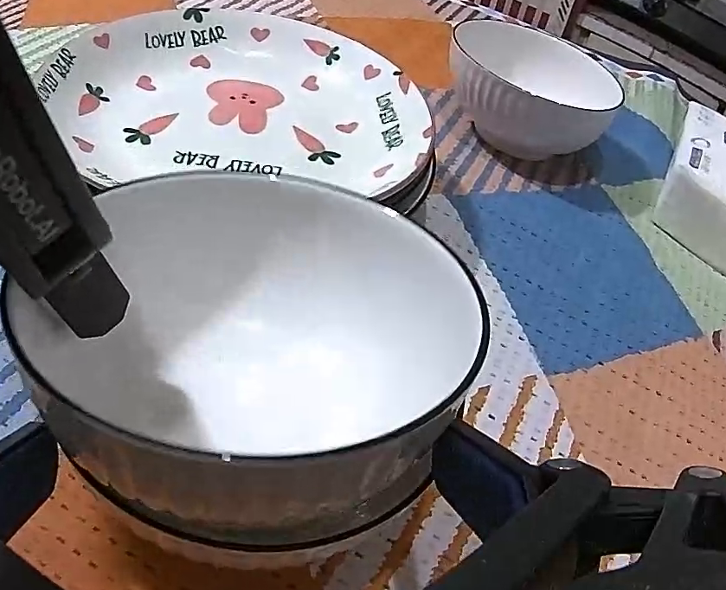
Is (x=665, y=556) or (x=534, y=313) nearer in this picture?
(x=665, y=556)

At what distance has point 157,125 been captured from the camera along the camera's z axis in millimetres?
317

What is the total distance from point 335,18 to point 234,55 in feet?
0.581

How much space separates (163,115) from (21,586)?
30.6 centimetres

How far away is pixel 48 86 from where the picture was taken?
290mm

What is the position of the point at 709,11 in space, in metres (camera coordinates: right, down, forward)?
(0.808, -0.614, 1.205)

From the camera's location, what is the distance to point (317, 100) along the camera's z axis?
357mm

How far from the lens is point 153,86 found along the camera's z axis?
13.57 inches

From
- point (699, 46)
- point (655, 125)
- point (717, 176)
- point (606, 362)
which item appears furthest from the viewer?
point (699, 46)

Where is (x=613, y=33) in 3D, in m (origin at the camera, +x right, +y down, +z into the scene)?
(0.535, -0.525, 1.192)

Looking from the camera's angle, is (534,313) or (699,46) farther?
(699,46)

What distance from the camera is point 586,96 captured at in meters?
0.409

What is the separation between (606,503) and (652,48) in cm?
133.8

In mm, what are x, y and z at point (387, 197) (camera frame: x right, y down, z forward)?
(11, -44, 291)

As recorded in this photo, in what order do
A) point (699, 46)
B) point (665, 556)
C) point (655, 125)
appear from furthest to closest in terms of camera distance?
point (699, 46)
point (655, 125)
point (665, 556)

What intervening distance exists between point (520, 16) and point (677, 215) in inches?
40.42

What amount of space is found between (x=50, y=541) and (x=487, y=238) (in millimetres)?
254

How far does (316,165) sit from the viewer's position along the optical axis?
0.313m

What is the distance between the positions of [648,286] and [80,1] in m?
0.472

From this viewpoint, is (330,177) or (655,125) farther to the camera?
(655,125)

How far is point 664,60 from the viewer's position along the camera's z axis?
1181mm

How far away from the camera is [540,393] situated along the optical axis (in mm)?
272

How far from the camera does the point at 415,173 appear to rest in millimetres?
300
